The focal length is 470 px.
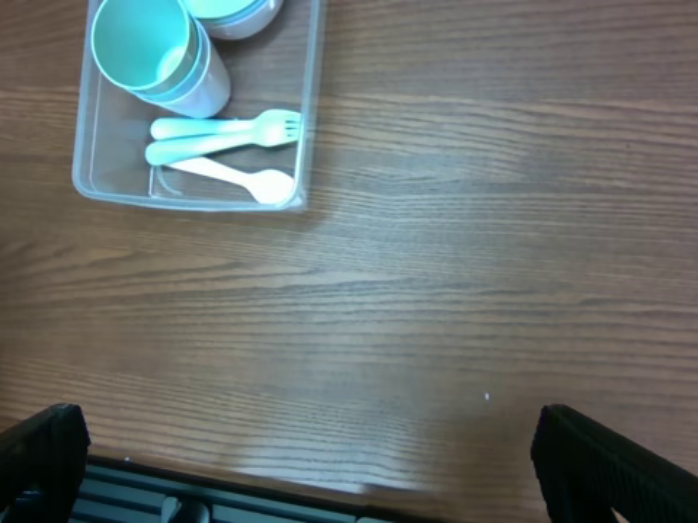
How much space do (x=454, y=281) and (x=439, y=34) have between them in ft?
0.723

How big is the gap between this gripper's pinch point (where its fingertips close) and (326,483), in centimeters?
36.4

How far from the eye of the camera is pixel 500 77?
1.383 ft

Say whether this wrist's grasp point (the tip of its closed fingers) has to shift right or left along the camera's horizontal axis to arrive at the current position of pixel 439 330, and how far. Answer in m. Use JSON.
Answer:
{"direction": "right", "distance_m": 0.087}

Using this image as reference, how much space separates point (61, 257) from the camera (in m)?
0.453

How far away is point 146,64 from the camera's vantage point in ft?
1.195

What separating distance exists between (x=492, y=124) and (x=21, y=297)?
0.489m

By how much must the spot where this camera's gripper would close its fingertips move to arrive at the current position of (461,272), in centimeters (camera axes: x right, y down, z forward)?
(10.5, -2.5, 32.3)

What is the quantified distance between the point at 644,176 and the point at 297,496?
402 millimetres

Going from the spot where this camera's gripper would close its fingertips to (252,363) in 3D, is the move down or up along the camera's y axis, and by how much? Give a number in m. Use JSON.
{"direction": "down", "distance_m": 0.060}

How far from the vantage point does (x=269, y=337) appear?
0.430 metres

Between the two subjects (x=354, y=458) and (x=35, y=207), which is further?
(x=35, y=207)

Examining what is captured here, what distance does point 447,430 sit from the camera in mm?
414

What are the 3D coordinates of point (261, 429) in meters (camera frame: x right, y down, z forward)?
(-0.082, 0.154, 0.427)

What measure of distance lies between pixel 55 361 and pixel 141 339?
98mm

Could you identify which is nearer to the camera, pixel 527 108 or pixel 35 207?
pixel 527 108

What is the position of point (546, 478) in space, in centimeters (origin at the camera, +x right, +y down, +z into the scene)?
(3.8, 4.2, 9.4)

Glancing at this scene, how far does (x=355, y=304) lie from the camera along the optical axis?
1.393 feet

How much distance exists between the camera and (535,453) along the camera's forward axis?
3.90 inches

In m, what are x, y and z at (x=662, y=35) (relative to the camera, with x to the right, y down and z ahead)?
(0.256, -0.186, 0.412)

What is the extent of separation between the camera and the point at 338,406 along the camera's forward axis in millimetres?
422

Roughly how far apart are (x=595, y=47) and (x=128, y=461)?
0.564 metres

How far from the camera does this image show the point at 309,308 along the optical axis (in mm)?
428

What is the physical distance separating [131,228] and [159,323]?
98 mm

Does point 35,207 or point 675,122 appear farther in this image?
point 35,207
